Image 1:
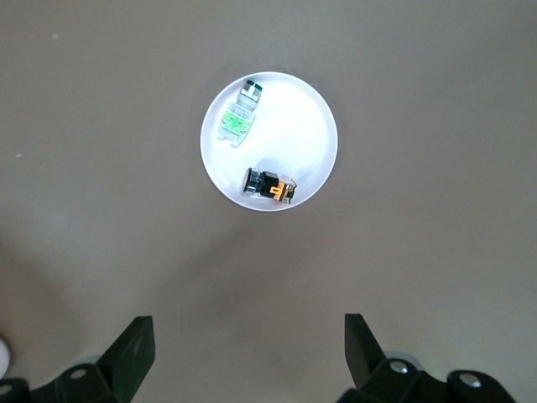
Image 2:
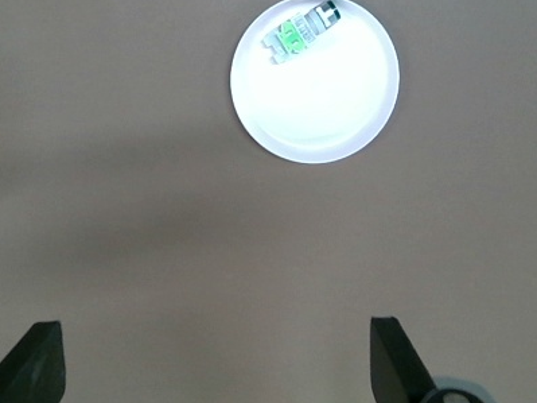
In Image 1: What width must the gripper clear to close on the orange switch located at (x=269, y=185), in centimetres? 3.2 centimeters
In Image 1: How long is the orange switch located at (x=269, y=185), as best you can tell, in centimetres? close to 6.9 centimeters
